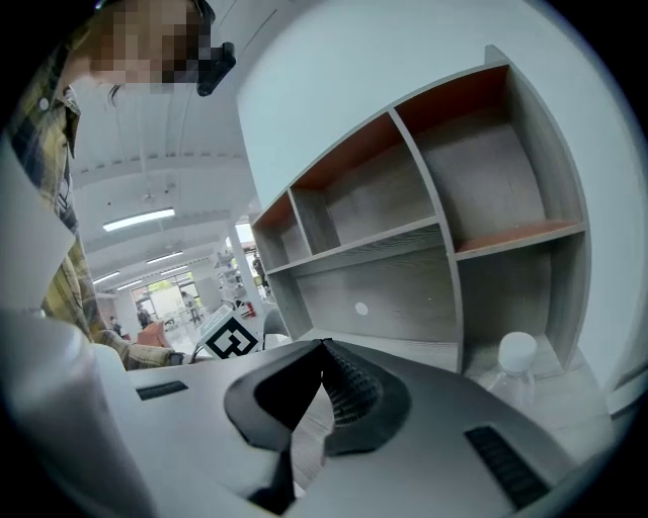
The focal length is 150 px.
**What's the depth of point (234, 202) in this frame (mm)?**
3023 mm

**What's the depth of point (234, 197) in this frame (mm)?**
2818 mm

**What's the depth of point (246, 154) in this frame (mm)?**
1876 mm

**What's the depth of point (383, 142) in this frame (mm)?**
279 mm

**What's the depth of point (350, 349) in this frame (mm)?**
92 mm

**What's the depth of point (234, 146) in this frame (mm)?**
1630 mm

